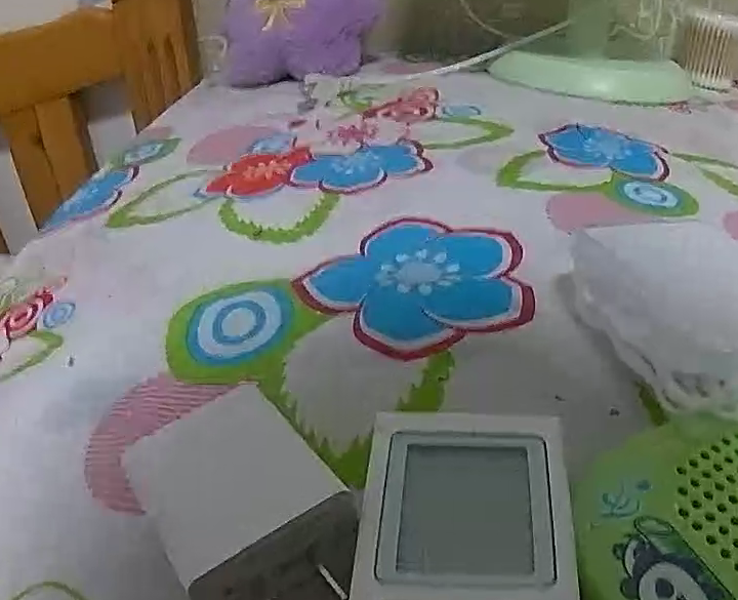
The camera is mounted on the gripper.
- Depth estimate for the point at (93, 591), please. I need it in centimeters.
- About 13 centimeters.
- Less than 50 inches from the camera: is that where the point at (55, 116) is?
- Yep.
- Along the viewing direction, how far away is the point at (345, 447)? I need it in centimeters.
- About 16 centimeters.
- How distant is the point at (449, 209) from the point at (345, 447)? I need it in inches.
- About 6 inches.
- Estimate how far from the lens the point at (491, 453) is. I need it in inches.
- About 5 inches.
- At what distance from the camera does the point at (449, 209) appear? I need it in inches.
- About 11 inches.
